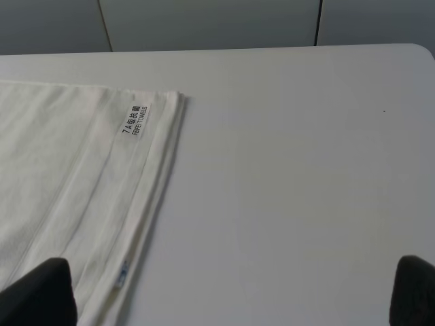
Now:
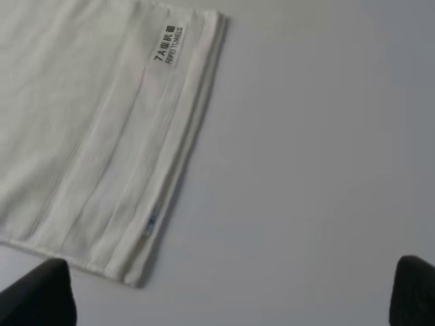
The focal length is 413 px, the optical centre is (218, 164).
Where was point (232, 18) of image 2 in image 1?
[191, 98]
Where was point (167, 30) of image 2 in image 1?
[133, 109]
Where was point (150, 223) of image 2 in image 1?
[122, 275]
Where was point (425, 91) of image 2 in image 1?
[363, 139]
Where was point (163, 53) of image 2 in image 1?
[130, 127]
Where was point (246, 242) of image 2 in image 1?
[218, 283]
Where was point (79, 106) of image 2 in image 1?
[50, 177]
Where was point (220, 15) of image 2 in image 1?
[180, 94]
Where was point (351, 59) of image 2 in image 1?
[296, 120]
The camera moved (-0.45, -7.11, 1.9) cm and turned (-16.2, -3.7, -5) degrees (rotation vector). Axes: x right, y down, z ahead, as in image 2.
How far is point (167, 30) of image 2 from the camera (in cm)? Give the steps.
Same point in image 1: (133, 109)
Lens distortion: small
Without the rotation = (133, 109) rotated by (16.2, 3.7, 5) degrees = (165, -23)
Parallax in y = -23 - 30 = -53 px
Pixels from centre = -23 - 164 = -187 px
Depth = (focal length * move down - pixels from centre * move ahead) / parallax = (413 * (-7.11) - (-187) * 1.9) / (-53) = (-2936.43 - (-355.3)) / (-53) = -2581.13 / (-53) = 48.7 cm
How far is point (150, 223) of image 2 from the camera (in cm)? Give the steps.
Same point in image 1: (122, 275)
Lens distortion: small
Without the rotation = (122, 275) rotated by (16.2, 3.7, 5) degrees = (149, 148)
Parallax in y = 148 - 223 = -75 px
Pixels from centre = 148 - 164 = -16 px
Depth = (focal length * move down - pixels from centre * move ahead) / parallax = (413 * (-7.11) - (-16) * 1.9) / (-75) = (-2936.43 - (-30.4)) / (-75) = -2906.03 / (-75) = 38.7 cm
